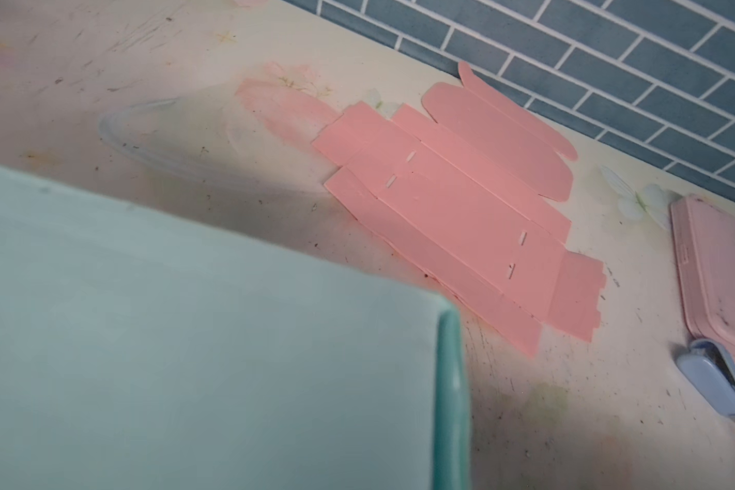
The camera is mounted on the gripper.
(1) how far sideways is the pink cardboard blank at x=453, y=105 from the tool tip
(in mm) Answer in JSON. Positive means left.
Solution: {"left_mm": -115}
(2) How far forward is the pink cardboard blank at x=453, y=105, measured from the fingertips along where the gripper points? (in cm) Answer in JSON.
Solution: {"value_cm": 40.7}
